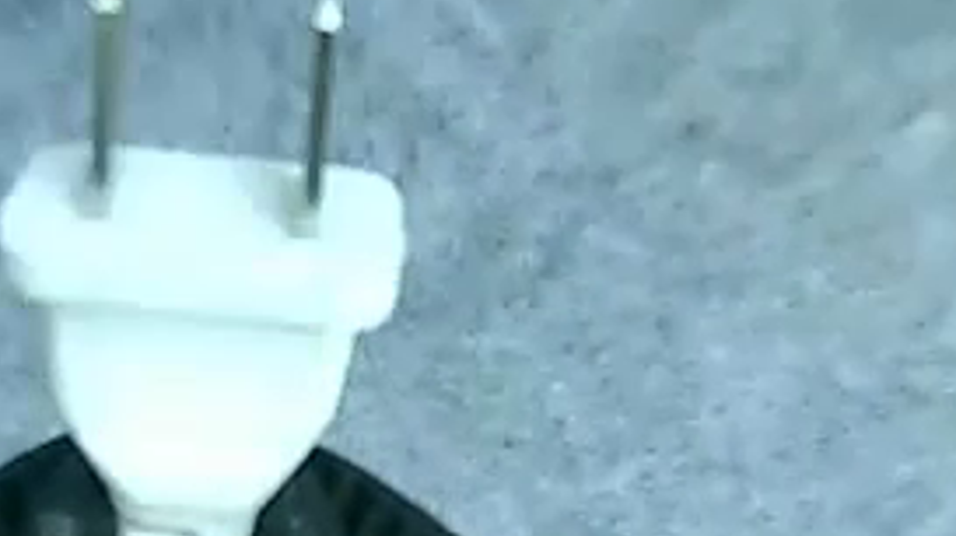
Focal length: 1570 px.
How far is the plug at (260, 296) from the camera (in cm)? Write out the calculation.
Physical size ~ 2.8 cm
Endpoints: (50, 357), (404, 256)
Size in the image = sqrt((404 - 50)**2 + (357 - 256)**2) = 368 px
Distance = focal length * physical size / size in the image = 1570 * 2.8 / 368 = 11.9 cm
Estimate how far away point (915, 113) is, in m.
0.204
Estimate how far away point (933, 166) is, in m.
0.207
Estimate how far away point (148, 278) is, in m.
0.112
